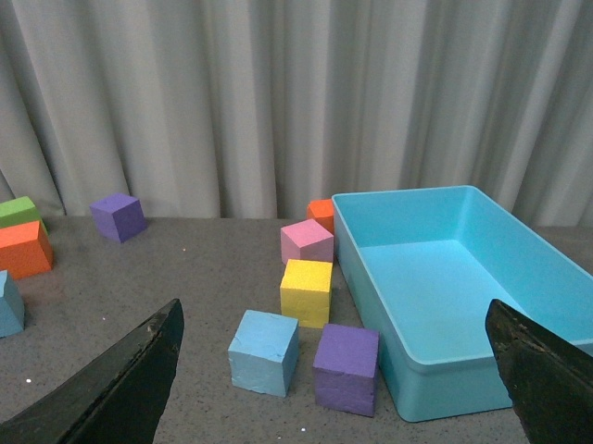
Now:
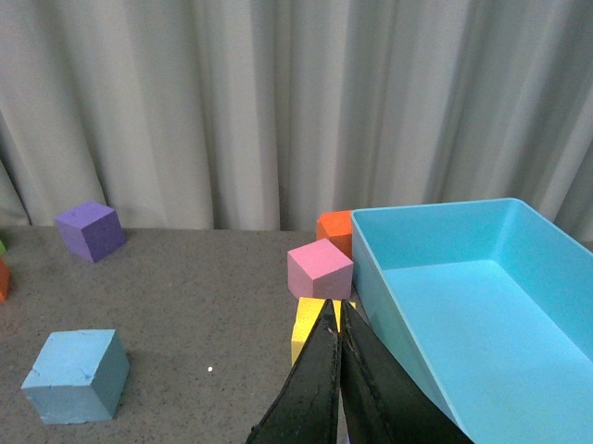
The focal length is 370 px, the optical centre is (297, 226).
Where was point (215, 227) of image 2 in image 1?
[221, 215]
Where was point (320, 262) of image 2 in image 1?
[306, 235]
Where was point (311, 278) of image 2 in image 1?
[299, 247]
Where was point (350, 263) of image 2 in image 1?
[331, 236]
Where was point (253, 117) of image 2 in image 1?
[253, 121]
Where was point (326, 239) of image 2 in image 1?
[313, 219]
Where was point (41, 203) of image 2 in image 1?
[75, 195]
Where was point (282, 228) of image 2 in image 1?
[278, 217]
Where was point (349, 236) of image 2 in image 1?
[332, 217]
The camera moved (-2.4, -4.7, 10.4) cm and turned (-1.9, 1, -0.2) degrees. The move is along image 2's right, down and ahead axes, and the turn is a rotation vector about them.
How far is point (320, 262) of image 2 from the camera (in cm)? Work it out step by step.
In image 1: (306, 235)
Lens distortion: small
Corrected for the turn = (306, 235) rotated by (1.9, -1, 0.2) degrees = (300, 223)
Parallax in y = 223 - 262 = -39 px
Pixels from centre = 223 - 226 = -3 px
Depth = (focal length · move down - pixels from centre · move ahead) / parallax = (370 · (-4.7) - (-3) · 10.4) / (-39) = (-1739 - (-31.2)) / (-39) = -1707.8 / (-39) = 43.8 cm
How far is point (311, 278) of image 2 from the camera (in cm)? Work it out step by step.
In image 1: (299, 247)
Lens distortion: small
Corrected for the turn = (299, 247) rotated by (1.9, -1, 0.2) degrees = (292, 235)
Parallax in y = 235 - 278 = -43 px
Pixels from centre = 235 - 226 = 9 px
Depth = (focal length · move down - pixels from centre · move ahead) / parallax = (370 · (-4.7) - 9 · 10.4) / (-43) = (-1739 - 93.6) / (-43) = -1832.6 / (-43) = 42.6 cm
